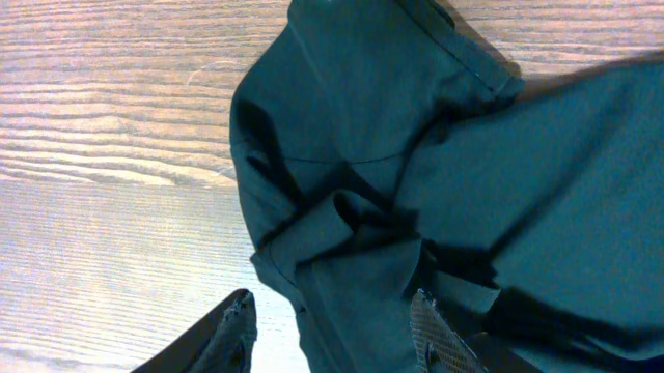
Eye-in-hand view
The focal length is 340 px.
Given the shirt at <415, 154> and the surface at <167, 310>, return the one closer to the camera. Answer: shirt at <415, 154>
